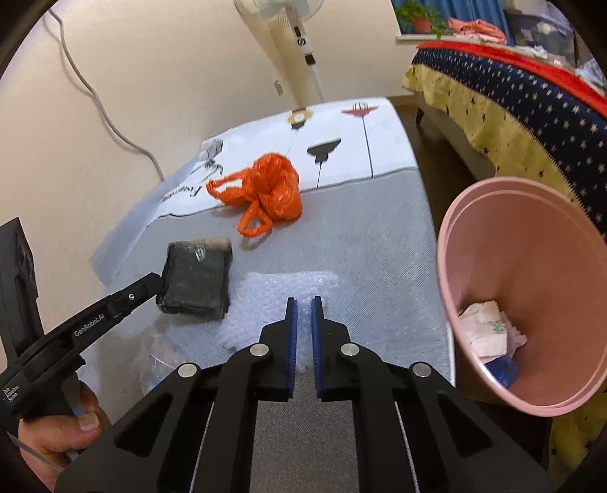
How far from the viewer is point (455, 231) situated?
19.3 cm

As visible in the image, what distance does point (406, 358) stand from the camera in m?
0.120

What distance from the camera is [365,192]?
0.758 feet

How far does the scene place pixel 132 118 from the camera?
1.101 feet

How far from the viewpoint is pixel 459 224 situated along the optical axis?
195 mm

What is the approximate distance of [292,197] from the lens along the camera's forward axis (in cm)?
23.0

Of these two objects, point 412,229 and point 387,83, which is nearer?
point 412,229

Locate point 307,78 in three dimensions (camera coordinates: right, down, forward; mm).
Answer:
(30, -1082, 1191)

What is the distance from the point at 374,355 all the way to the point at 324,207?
18.5cm

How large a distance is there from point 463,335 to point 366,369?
101 mm

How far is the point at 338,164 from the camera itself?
0.285 meters

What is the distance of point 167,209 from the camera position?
1.238 feet

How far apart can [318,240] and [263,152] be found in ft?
0.896

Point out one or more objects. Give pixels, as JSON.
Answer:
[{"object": "grey cable", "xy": [95, 99]}, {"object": "bed", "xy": [511, 102]}]

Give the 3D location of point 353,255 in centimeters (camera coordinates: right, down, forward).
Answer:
(4.1, 0.5, 18.7)

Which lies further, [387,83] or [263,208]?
[387,83]

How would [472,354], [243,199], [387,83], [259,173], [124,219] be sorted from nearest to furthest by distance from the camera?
[472,354]
[259,173]
[243,199]
[124,219]
[387,83]

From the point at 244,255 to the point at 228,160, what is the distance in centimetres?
29.2
